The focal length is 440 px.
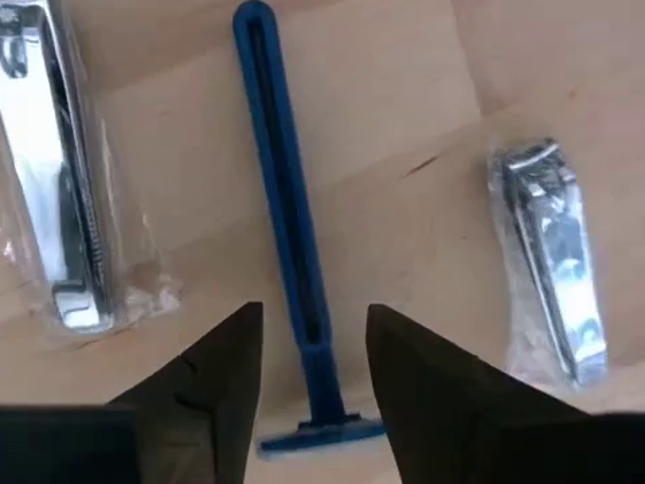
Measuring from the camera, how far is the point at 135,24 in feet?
0.322

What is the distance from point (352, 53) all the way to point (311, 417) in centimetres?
10.1

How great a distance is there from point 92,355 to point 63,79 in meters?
0.069

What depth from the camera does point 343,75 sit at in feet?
0.366

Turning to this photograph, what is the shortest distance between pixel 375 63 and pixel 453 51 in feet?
0.070

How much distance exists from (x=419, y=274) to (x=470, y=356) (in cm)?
5.0

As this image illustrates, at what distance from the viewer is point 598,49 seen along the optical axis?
125mm

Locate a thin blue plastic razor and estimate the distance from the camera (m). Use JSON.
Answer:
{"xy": [289, 230], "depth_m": 0.110}

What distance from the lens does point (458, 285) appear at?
13.1cm

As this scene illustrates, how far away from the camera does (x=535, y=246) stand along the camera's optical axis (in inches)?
4.87

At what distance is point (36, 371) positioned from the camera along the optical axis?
10.9 cm

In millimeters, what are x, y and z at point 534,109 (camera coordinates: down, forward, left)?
(-36, 125, -58)

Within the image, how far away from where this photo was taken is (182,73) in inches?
4.04

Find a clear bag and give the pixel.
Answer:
[51,175]

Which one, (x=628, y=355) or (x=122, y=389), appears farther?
(x=628, y=355)

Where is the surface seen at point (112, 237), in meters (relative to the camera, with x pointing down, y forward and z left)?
(-0.001, 0.106, 0.053)

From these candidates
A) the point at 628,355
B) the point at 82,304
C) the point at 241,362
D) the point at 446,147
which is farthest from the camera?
the point at 628,355

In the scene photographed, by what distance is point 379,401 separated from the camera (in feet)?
0.320

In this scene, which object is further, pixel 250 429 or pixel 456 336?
pixel 456 336
